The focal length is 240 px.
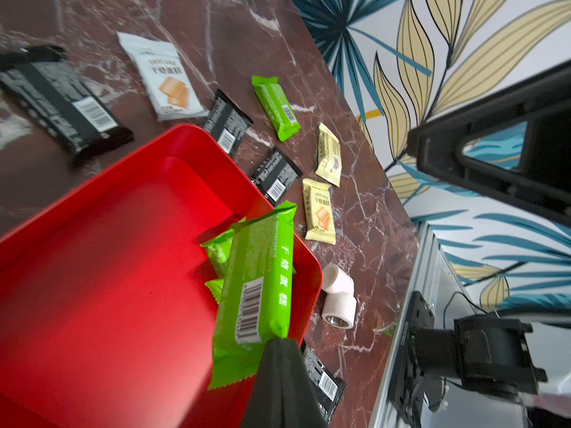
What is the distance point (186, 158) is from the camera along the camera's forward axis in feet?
0.756

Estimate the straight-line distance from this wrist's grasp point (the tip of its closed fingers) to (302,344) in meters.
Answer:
0.184

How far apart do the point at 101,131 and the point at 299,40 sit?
0.410 meters

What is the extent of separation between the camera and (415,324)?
0.428m

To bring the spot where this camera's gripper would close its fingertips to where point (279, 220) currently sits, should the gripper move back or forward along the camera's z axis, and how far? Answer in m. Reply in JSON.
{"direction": "forward", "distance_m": 0.034}

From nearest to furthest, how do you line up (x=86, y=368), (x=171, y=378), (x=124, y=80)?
(x=86, y=368)
(x=171, y=378)
(x=124, y=80)

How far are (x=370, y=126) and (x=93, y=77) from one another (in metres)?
0.535

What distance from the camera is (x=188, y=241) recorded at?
217 mm

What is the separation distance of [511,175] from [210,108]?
27.5cm

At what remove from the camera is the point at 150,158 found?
0.632 feet

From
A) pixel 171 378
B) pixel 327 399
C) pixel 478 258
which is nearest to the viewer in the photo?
pixel 171 378

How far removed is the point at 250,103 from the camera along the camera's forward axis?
12.79 inches

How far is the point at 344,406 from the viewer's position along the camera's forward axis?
0.289 metres

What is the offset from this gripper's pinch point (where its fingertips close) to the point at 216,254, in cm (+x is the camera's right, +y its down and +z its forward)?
(-6.1, -1.5, 12.2)

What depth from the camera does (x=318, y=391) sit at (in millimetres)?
253

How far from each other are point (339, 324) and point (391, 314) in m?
0.159

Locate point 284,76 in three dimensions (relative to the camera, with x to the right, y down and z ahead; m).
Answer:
(-0.001, -0.212, 0.395)

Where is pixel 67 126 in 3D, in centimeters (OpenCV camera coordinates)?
(-15.8, -5.9, 17.0)

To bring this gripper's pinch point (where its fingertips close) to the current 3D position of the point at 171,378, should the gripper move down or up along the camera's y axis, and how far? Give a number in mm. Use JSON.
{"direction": "down", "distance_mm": 67}

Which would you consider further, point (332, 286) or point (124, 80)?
point (332, 286)

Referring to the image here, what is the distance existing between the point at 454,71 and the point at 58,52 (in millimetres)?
579

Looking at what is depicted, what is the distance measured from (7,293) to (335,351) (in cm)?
30.5

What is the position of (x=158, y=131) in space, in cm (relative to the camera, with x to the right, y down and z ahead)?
(-12.4, -7.5, 23.0)

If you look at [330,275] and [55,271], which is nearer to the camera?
[55,271]

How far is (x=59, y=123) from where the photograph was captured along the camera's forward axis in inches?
6.61

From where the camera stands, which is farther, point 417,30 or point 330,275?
point 417,30

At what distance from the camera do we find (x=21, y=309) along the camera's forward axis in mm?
141
